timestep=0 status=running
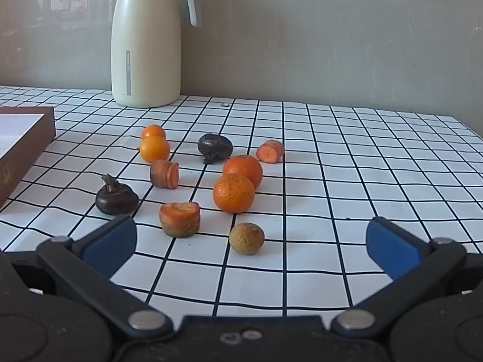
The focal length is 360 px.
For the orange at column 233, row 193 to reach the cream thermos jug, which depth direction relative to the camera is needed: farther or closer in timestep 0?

farther

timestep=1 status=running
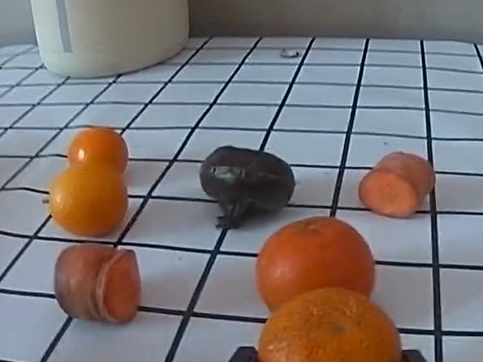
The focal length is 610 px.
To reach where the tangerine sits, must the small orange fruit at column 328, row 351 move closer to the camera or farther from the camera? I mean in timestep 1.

farther

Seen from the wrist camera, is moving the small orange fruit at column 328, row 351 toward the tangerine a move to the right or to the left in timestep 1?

left

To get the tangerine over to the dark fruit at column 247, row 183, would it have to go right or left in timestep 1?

right

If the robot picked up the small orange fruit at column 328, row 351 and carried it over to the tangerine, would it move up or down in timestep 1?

up

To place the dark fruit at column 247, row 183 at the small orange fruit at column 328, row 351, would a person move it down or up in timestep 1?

down

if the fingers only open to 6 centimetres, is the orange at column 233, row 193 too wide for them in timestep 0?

no

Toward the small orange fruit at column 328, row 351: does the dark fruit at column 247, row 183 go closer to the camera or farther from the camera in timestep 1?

closer

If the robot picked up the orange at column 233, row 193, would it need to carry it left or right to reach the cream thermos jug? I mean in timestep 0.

left

